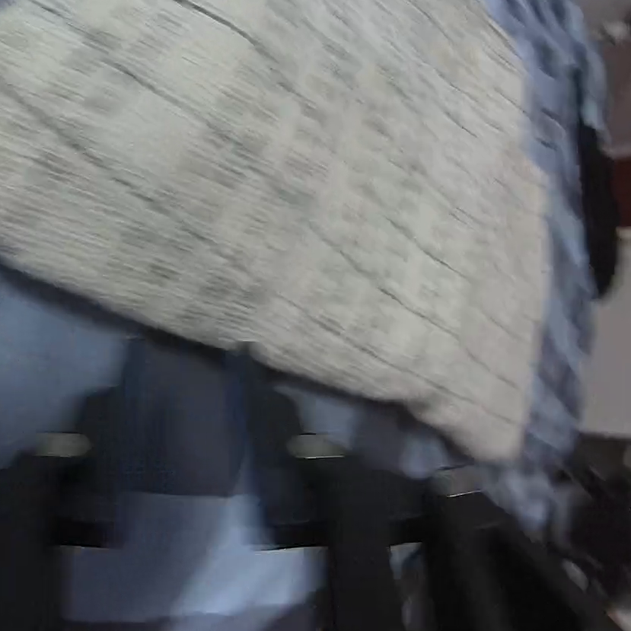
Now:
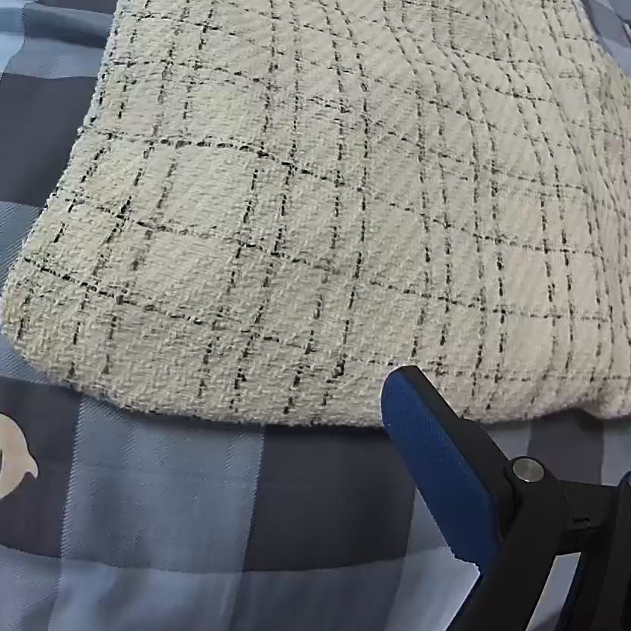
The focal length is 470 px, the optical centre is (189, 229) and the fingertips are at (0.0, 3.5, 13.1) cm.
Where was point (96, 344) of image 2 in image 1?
[10, 181]
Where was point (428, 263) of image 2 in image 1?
[345, 221]
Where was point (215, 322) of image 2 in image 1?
[155, 200]
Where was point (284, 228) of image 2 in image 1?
[251, 130]
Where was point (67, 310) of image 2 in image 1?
out of view
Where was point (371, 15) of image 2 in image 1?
out of view
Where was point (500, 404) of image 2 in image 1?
[359, 376]
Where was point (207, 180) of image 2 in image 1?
[193, 46]
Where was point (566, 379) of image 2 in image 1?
[413, 375]
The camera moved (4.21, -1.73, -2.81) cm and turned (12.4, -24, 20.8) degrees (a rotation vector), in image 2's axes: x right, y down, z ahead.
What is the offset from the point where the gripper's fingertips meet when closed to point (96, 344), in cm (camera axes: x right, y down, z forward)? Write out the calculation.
In image 1: (10, 181)
Lens distortion: small
Corrected for the turn = (10, 181) rotated by (-12.4, 24, -20.8) degrees = (224, 311)
Disparity in x = 224 - 96 = 128 px
Pixels from centre = 224 - 189 = 35 px
Depth = (focal length * move right - pixels from centre * move ahead) / disparity = (470 * 4.21 - 35 * (-2.81)) / 128 = (1978.7 - (-98.35)) / 128 = 2077.05 / 128 = 16.2 cm
Right of the camera: about -3.3 cm
Down from the camera: about 4.1 cm
Offset = (right, down, depth) - fingertips = (-3.3, 4.1, 16.2) - (0.0, 3.5, 13.1) = (-3.3, 0.6, 3.1) cm
If I closed now, would that point be between the fingertips? no
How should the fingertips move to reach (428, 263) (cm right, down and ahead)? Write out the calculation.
In image 1: (345, 221)
Lens distortion: too large to triangulate
Estimated depth: about 18.8 cm
Right of the camera: about 10.5 cm
Down from the camera: about 1.5 cm
Offset = (right, down, depth) - fingertips = (10.5, 1.5, 18.8) - (0.0, 3.5, 13.1) = (10.5, -2.0, 5.7) cm
If I closed now, would that point be between the fingertips? no
